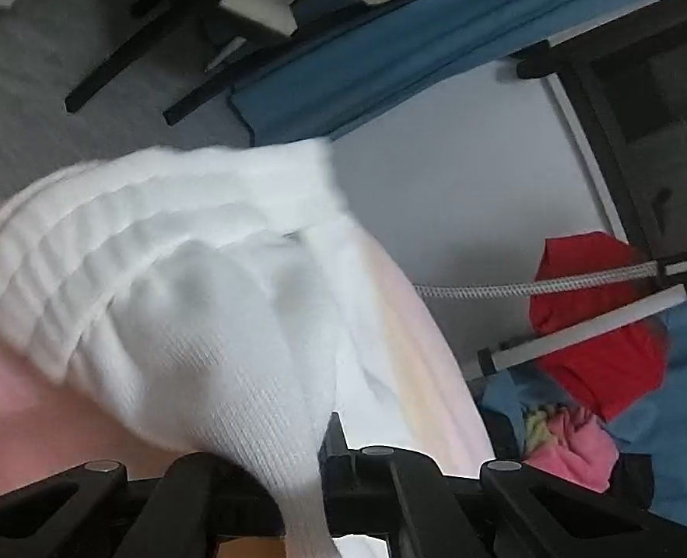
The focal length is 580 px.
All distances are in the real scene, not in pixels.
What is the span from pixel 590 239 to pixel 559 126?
42.3cm

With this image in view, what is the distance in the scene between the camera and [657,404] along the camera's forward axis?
4.947 feet

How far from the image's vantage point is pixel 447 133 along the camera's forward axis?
1707mm

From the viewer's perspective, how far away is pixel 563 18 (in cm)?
140.2

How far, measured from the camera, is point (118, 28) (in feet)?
4.583

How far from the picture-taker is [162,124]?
1.434 meters

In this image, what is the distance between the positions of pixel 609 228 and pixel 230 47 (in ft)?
4.171

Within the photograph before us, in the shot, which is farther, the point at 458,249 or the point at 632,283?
the point at 458,249

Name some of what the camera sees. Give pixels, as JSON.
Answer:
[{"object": "white ribbed knit garment", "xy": [173, 288]}]

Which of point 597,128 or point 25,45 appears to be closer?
point 25,45

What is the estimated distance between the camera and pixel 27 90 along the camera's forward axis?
1.061 metres

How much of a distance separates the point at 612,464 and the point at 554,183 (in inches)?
32.34

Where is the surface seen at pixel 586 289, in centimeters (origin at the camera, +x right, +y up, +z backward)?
(57.0, -2.6, -127.6)

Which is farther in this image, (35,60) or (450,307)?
(450,307)

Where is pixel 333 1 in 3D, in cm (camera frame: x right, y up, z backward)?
(-2.0, 83.9, -161.7)

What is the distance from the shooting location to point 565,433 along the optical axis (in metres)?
1.390

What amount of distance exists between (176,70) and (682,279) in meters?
1.424

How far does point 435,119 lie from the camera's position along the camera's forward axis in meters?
1.717
